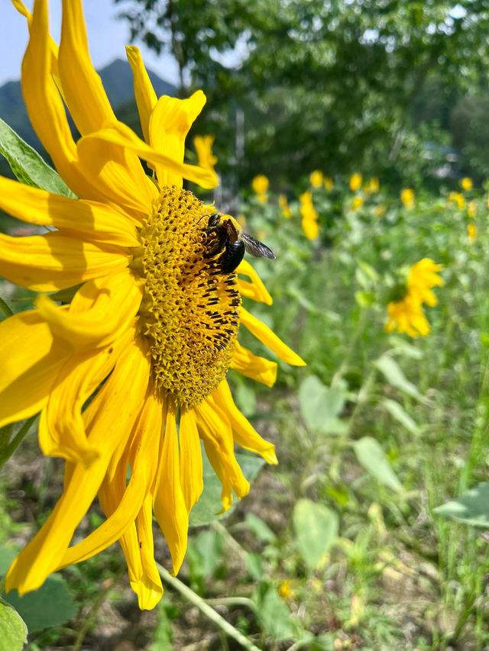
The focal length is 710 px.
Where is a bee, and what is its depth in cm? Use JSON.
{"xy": [233, 243], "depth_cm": 29.5}
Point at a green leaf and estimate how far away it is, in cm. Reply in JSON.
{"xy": [215, 488], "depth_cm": 31.2}
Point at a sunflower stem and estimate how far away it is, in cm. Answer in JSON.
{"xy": [206, 609], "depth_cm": 32.0}
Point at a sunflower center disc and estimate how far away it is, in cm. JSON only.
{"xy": [185, 300], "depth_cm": 27.5}
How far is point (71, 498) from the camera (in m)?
0.23
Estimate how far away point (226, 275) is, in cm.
29.7
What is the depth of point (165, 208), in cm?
27.6
